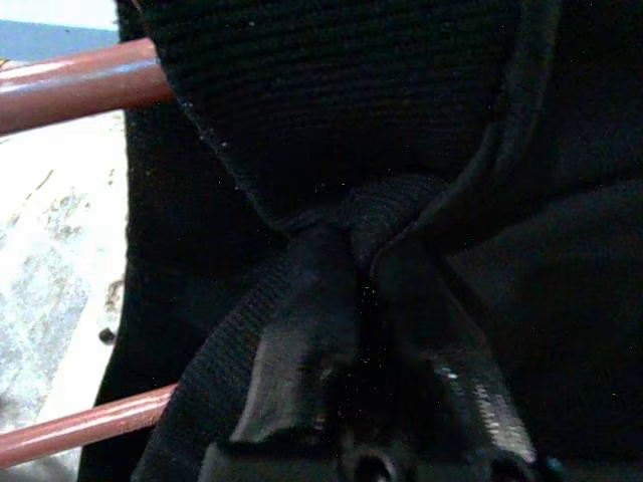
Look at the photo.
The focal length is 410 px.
The spot at pixel column 81, row 267 or the spot at pixel column 584, row 177, which one's closer?
A. the spot at pixel column 584, row 177 B. the spot at pixel column 81, row 267
Answer: A. the spot at pixel column 584, row 177
the spot at pixel column 129, row 51 further from lens than the spot at pixel column 603, row 235
A. No B. Yes
Answer: A. No
how far between the spot at pixel column 603, row 235 and the spot at pixel column 180, row 388
A. 18.4 inches B. 8.6 inches C. 39.4 inches D. 4.0 inches
Answer: D. 4.0 inches
I'd like to know which is nearer the camera: the spot at pixel column 394, row 98 or the spot at pixel column 180, row 388.
A. the spot at pixel column 180, row 388 B. the spot at pixel column 394, row 98
Answer: B. the spot at pixel column 394, row 98
